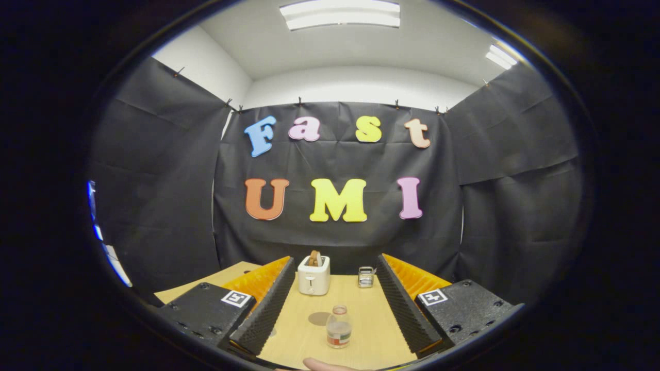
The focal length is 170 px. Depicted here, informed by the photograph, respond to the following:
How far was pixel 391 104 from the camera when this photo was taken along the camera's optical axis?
118.6 cm

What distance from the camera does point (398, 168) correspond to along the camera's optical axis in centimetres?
105.2

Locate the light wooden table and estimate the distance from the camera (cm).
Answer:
[368, 314], 44.3 cm

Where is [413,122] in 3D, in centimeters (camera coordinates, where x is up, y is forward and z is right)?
(63.6, 113.8, 62.1)

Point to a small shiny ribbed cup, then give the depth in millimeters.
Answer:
(365, 276), 693 millimeters

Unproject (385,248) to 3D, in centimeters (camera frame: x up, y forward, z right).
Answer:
(-39.2, 93.5, 30.2)

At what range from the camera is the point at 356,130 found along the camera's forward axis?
1123mm

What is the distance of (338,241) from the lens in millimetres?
947

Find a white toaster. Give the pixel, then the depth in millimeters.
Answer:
(313, 276), 590 millimeters

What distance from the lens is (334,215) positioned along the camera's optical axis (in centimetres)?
98.8

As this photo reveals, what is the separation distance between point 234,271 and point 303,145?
1015 mm

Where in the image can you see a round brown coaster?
(319, 318)

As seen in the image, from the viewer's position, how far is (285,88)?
1.548 metres

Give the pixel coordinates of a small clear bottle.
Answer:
[339, 327]

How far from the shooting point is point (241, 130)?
3.796 feet

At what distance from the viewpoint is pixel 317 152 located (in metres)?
1.089

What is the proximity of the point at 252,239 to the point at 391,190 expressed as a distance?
951mm

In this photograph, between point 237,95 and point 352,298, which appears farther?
point 237,95

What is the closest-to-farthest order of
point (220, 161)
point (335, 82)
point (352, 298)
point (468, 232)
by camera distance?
point (352, 298) → point (468, 232) → point (220, 161) → point (335, 82)

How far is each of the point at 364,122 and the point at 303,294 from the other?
1274mm

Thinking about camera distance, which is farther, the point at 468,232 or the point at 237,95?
the point at 237,95

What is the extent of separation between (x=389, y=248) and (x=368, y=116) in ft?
3.549
